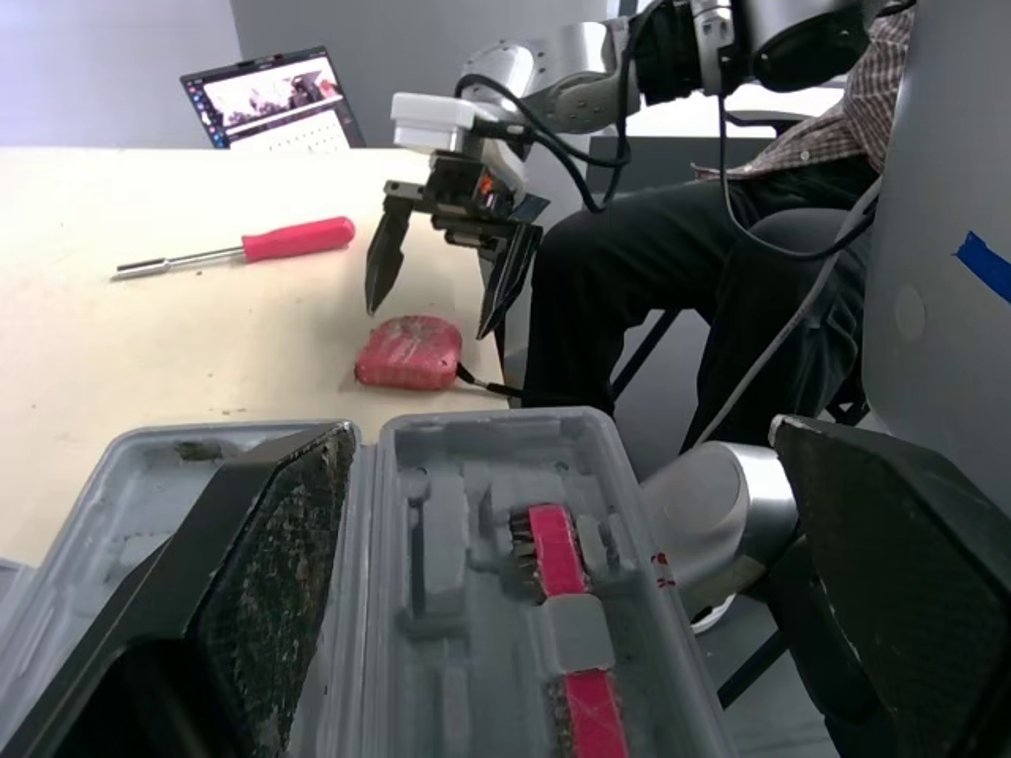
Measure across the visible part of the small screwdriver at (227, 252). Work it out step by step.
Actual size ≈ 17.7 cm
Opposite edges: (116, 273), (354, 229)
Size in the image = √((354 - 116)² + (273 - 229)²) = 242 px
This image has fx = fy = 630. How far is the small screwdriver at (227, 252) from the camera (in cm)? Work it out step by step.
Distance from the camera = focal length · actual size / size in the image = 630 · 17.7 / 242 = 46.1 cm
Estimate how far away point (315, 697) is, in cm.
20.5
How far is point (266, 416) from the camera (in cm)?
34.3
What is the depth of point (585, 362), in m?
1.033
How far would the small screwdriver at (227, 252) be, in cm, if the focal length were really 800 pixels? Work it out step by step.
Distance from the camera = focal length · actual size / size in the image = 800 · 17.7 / 242 = 58.5 cm
